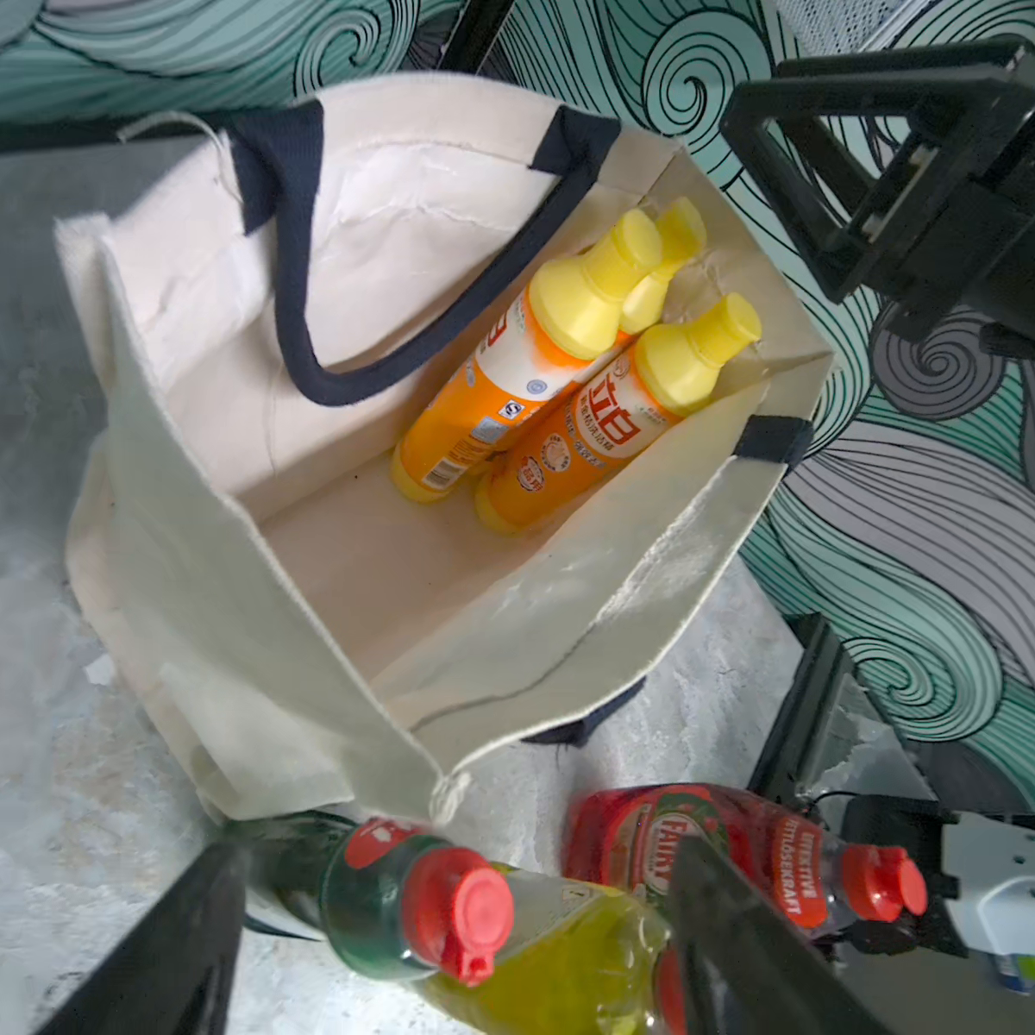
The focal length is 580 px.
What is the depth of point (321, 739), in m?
0.168
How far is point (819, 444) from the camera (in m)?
0.621
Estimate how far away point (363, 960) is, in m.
0.186
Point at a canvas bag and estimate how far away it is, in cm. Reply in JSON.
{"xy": [348, 196], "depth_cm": 21.8}
